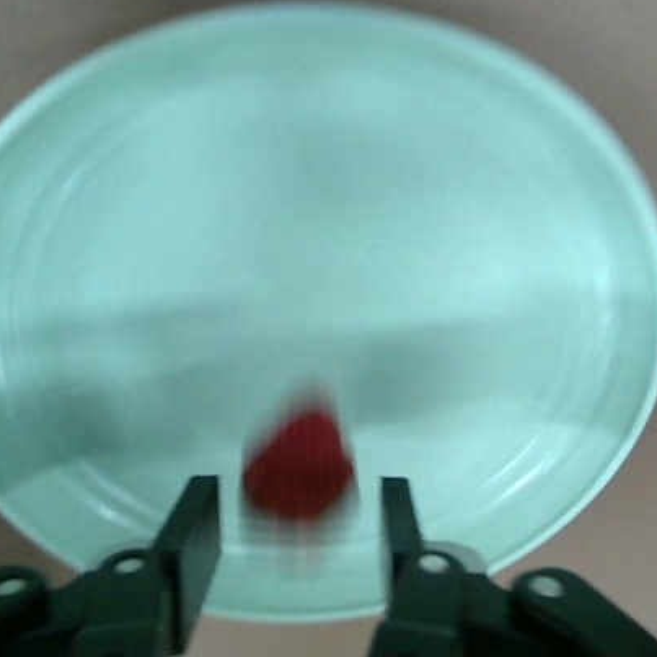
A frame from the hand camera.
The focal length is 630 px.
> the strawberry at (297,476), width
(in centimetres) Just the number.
3.0
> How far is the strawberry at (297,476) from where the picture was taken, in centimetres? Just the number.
17.2
